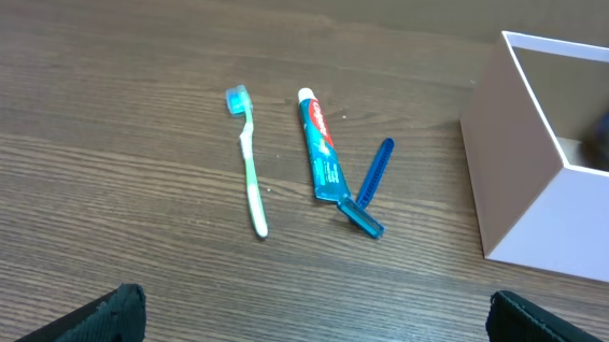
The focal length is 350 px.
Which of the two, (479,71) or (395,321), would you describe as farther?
(479,71)

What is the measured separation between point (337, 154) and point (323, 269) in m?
0.123

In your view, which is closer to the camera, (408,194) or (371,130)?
(408,194)

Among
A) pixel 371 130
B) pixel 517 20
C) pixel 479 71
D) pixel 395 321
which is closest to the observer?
pixel 395 321

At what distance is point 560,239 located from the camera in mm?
224

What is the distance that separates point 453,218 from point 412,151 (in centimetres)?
8.5

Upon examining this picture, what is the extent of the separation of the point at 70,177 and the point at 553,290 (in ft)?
1.257

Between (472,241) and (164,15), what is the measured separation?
50.0 cm

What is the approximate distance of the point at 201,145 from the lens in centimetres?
32.7

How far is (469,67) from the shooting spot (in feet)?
1.561

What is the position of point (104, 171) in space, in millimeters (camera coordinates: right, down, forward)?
(-166, 1, 297)

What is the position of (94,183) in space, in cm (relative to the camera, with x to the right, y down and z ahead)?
(-16.9, 1.0, 28.8)

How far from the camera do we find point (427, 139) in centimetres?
35.7

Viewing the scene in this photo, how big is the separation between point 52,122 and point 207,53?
19.0 cm

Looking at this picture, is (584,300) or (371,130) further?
(371,130)

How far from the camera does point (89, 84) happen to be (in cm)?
38.4

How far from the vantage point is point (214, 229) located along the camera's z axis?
10.37 inches

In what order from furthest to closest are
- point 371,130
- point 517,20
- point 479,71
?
point 517,20 > point 479,71 > point 371,130

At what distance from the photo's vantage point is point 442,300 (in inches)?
9.17

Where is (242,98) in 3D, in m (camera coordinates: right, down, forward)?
(-0.065, -0.076, 0.374)

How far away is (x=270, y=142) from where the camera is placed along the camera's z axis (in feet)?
1.104

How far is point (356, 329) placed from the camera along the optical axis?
0.710ft

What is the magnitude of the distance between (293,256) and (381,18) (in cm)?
44.1
